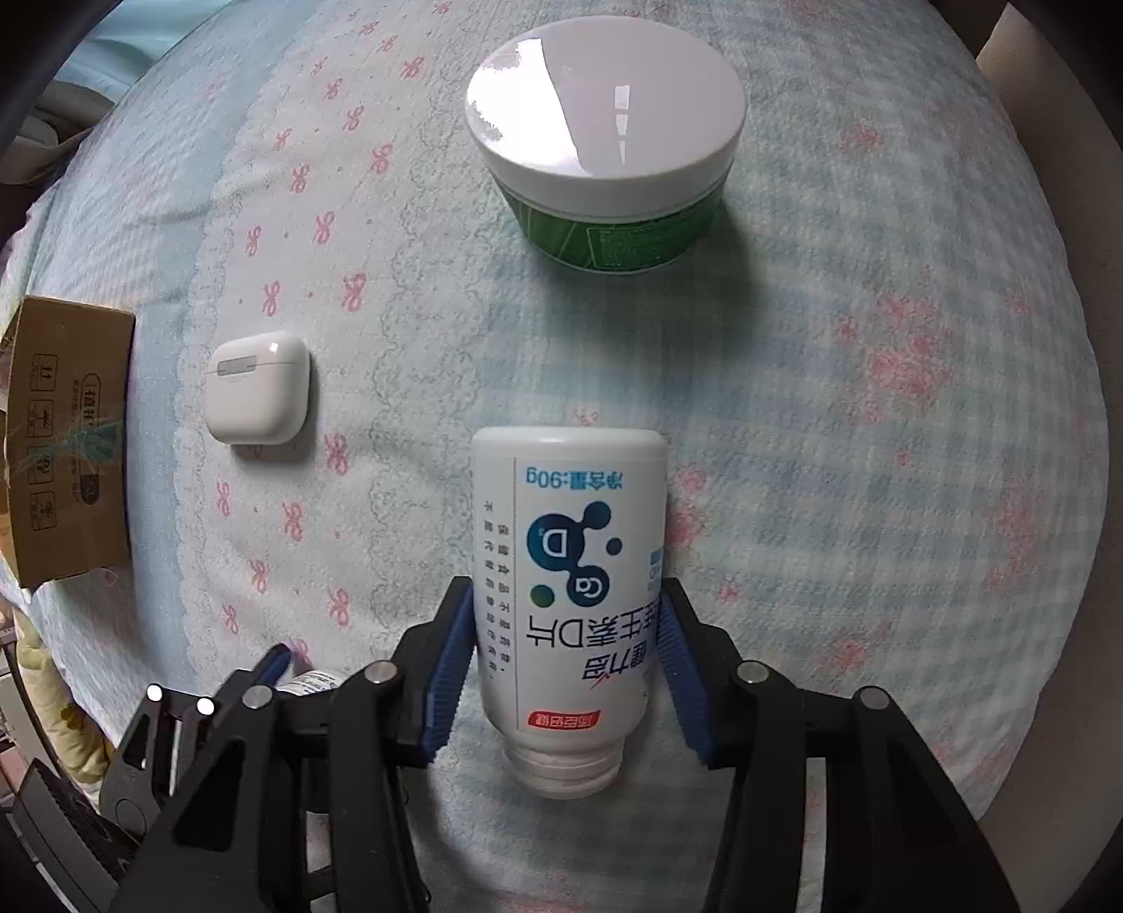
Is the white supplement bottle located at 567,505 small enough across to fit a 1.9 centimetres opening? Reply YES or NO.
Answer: NO
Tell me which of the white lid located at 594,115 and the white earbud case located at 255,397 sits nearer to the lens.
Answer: white lid
